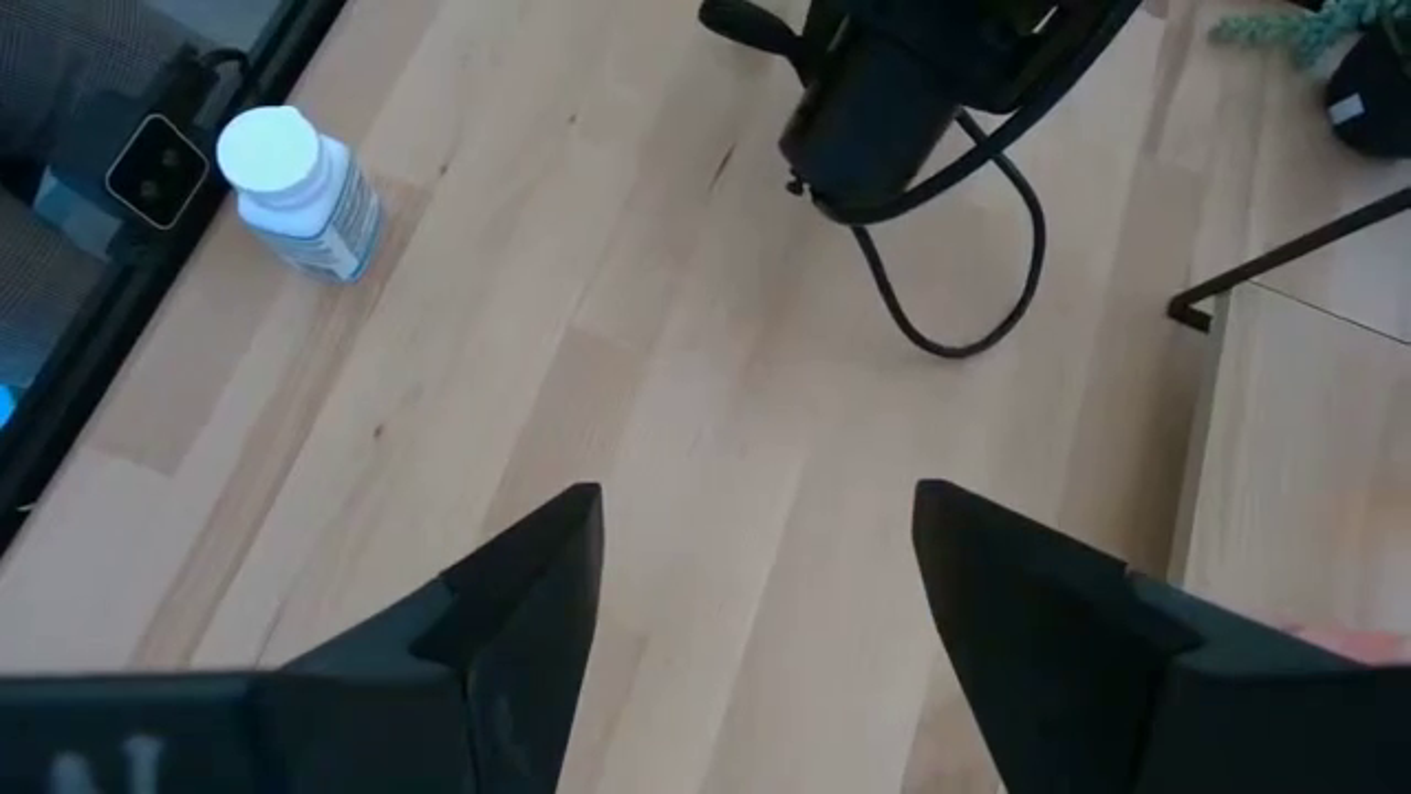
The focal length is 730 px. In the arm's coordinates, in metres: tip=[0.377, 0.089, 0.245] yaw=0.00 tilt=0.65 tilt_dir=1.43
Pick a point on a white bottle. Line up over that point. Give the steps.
White bottle: pixel (305, 201)
Spot straight below the gripper: (665, 580)
Gap right in the image ≈ -0.163 m
Gap up in the image ≈ 0.151 m
Image right, in the arm's axes = (cos(yaw), sin(yaw)) = (cos(0.00), sin(0.00)) = (1.000, 0.000)
Image up, in the arm's axes = (-sin(yaw), cos(yaw)) = (0.000, 1.000)
Move = gap right × image right + gap up × image up = -0.163 × (1.000, 0.000) + 0.151 × (0.000, 1.000) = (-0.163, 0.151) m
Target = tip + move = (0.377, 0.089) + (-0.163, 0.151) = (0.214, 0.240) m
Length of the move = √((-0.163)² + 0.151²) = 0.222 m
Lined up before moving (within 0.02 m)? 0.222 ≥ 0.02, so no
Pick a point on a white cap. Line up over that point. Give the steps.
White cap: pixel (267, 146)
Spot straight below the gripper: (665, 580)
Gap right in the image ≈ -0.174 m
Gap up in the image ≈ 0.167 m
Image right, in the arm's axes = (cos(yaw), sin(yaw)) = (cos(0.00), sin(0.00)) = (1.000, 0.000)
Image up, in the arm's axes = (-sin(yaw), cos(yaw)) = (0.000, 1.000)
Move = gap right × image right + gap up × image up = -0.174 × (1.000, 0.000) + 0.167 × (0.000, 1.000) = (-0.174, 0.167) m
Target = tip + move = (0.377, 0.089) + (-0.174, 0.167) = (0.203, 0.256) m
Length of the move = √((-0.174)² + 0.167²) = 0.241 m
Lined up before moving (within 0.02 m)? 0.241 ≥ 0.02, so no
